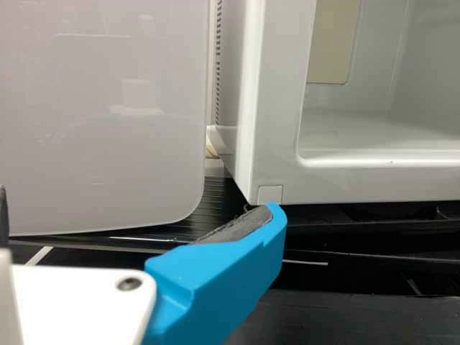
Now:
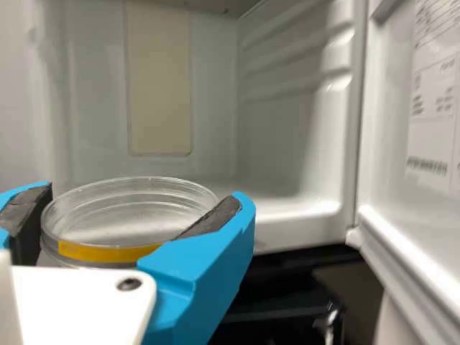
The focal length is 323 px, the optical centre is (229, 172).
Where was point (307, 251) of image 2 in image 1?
out of view
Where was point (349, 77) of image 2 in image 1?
out of view
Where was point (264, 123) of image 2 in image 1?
[454, 53]
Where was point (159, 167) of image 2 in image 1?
[313, 97]
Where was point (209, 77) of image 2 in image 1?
out of view
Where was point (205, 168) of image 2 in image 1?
[359, 101]
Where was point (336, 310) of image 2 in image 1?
out of view
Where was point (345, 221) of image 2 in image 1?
out of view
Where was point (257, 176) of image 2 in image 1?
[428, 113]
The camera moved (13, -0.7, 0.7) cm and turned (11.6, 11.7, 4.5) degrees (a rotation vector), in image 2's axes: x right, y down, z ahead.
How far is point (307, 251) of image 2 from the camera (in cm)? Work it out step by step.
In image 1: out of view, so can't triangulate
Depth ~ 32.1 cm
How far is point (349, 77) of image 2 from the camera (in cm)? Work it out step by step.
In image 1: out of view, so can't triangulate
Depth ~ 31.2 cm
